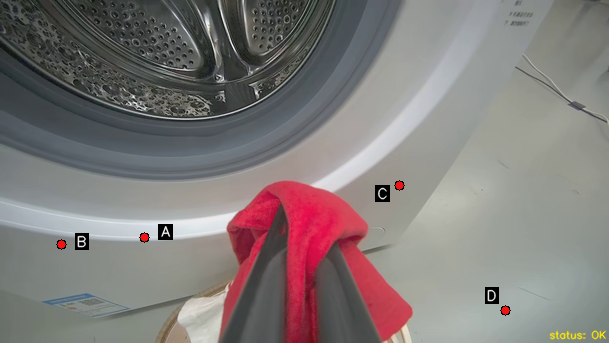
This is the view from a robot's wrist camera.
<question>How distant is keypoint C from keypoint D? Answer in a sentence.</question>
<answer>As the crow flies, keypoint D to keypoint C is 0.420 m.</answer>
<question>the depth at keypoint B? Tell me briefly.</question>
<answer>The depth of keypoint B is 0.201 m.</answer>
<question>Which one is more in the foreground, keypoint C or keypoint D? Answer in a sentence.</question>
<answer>Of the two, keypoint C and keypoint D, the one nearest the camera is keypoint C.</answer>
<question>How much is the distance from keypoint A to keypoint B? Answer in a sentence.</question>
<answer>The straight-line distance between keypoint A and keypoint B is 0.069 m.</answer>
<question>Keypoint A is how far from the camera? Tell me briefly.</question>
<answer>Measured from the camera, keypoint A is 0.226 m away.</answer>
